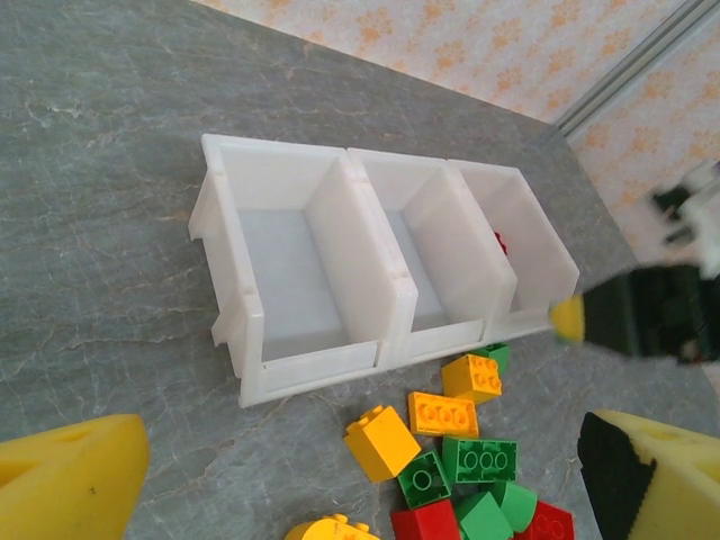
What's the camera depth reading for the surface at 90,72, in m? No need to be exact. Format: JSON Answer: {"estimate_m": 0.38}
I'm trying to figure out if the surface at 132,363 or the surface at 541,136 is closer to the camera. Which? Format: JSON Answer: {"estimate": "surface at 132,363"}
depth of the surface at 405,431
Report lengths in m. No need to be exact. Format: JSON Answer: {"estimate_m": 0.32}
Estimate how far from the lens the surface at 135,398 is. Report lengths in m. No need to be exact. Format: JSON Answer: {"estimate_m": 0.27}
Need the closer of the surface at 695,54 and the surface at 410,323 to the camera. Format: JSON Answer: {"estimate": "surface at 410,323"}
